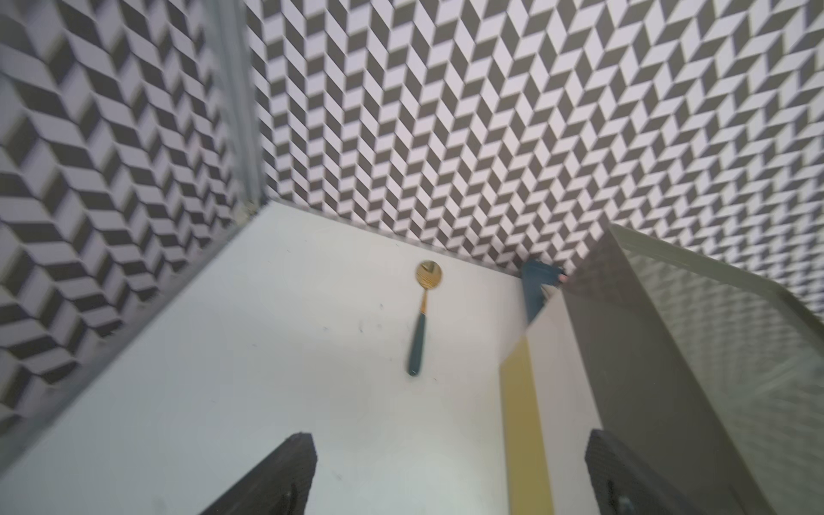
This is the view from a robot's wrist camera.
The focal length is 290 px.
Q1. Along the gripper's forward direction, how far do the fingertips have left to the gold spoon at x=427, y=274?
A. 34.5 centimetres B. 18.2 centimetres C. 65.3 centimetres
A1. A

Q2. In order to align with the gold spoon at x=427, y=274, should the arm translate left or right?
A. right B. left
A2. B

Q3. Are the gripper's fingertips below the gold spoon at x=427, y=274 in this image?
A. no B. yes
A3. B

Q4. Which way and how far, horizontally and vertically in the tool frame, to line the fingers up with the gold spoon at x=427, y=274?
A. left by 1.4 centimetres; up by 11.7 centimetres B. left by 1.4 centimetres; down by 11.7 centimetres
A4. B

